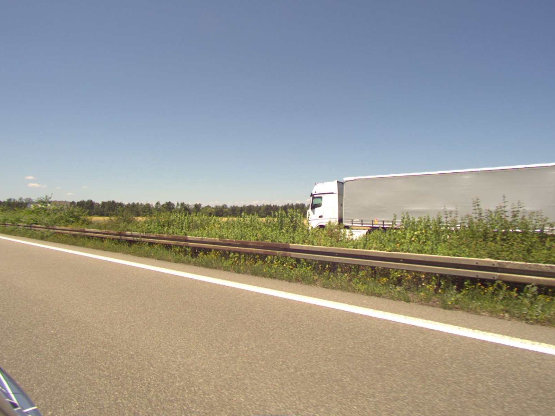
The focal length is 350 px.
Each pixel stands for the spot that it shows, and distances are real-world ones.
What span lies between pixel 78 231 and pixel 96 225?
2083mm

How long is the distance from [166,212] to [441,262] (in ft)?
33.0

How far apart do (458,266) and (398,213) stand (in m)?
2.33

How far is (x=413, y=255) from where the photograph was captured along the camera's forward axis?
234 inches

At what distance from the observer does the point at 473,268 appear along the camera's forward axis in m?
5.40

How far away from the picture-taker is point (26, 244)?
647 inches

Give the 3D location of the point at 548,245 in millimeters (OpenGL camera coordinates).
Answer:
(4465, -604, -5716)

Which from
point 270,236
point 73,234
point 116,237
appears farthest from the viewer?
point 73,234

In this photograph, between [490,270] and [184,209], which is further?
[184,209]

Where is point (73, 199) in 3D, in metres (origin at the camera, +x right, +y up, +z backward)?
(-34.68, 1.39, -58.81)

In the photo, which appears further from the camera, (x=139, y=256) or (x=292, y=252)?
(x=139, y=256)

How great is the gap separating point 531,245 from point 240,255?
723 cm

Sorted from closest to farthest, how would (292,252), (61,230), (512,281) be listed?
1. (512,281)
2. (292,252)
3. (61,230)

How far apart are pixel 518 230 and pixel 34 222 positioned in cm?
2490

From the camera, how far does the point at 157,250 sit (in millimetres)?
11101

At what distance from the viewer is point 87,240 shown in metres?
15.7

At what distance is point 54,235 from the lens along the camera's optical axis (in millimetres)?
18408

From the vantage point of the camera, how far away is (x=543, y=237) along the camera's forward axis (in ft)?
18.9

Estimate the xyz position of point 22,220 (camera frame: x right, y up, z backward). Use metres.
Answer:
(-17.64, -0.85, -23.84)

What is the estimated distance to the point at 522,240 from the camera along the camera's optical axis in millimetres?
6021

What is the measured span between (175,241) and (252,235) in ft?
10.7

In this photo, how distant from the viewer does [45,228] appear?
19631mm

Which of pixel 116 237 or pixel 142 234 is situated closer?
pixel 142 234
